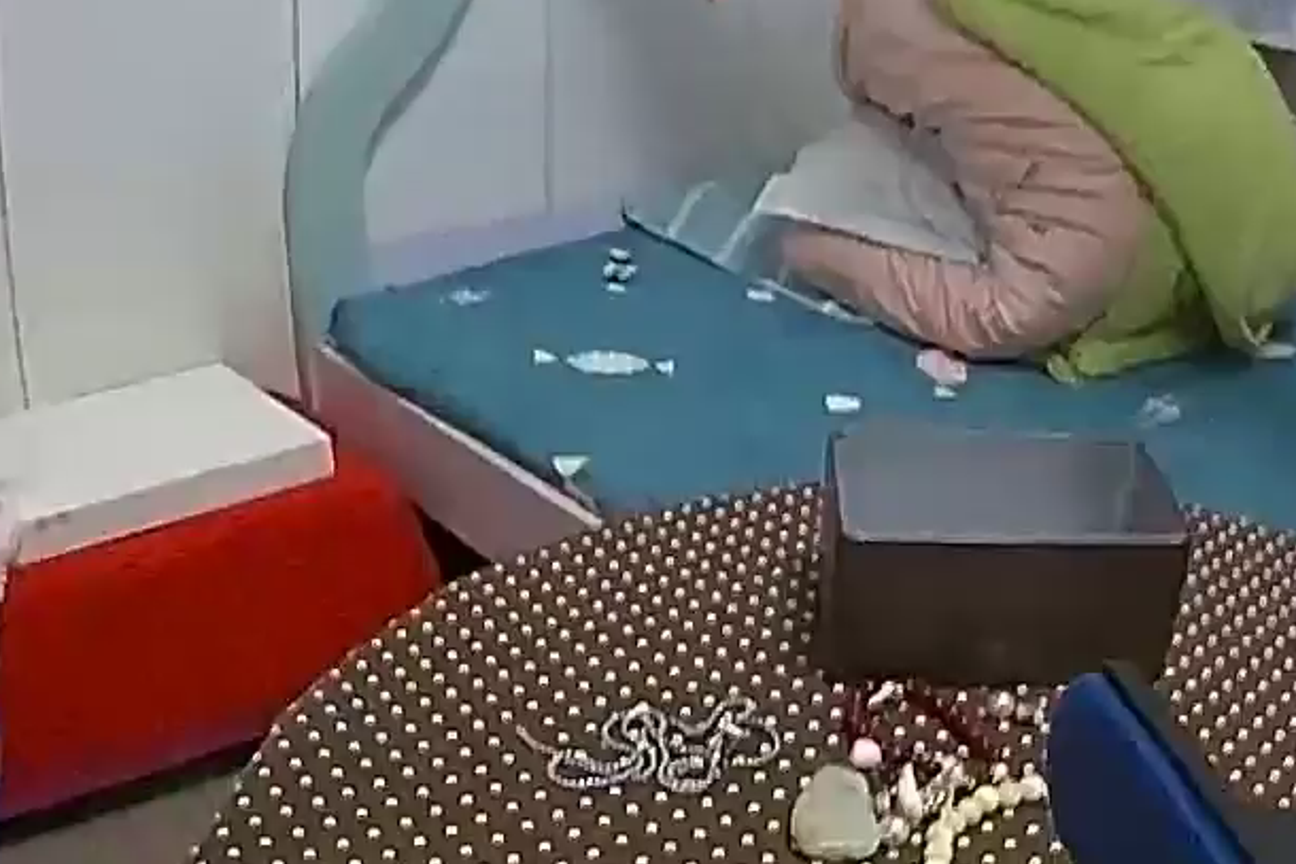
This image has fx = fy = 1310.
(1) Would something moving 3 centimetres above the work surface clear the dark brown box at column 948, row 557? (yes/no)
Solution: no
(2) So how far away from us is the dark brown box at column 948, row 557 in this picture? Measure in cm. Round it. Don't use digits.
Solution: forty-six centimetres
